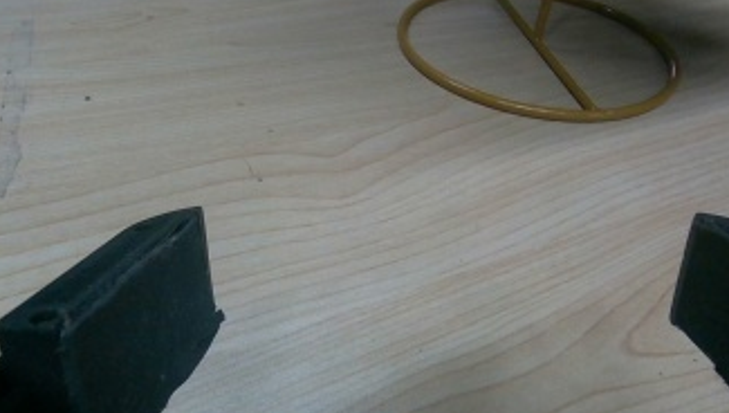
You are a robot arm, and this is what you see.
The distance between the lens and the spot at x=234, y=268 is 15.9cm.
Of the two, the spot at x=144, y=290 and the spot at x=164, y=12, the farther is the spot at x=164, y=12.
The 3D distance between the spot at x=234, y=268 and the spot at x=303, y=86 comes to 11.3cm.
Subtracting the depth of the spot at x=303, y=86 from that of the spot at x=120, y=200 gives -6.0cm.
